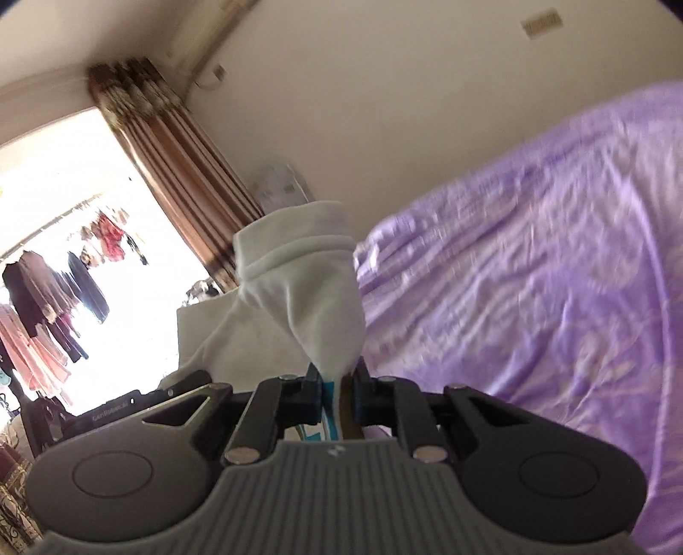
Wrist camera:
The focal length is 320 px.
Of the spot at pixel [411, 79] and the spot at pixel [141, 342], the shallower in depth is the spot at pixel [411, 79].
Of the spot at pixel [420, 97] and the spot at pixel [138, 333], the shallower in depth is the spot at pixel [420, 97].
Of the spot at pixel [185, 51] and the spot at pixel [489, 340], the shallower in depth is the spot at pixel [489, 340].
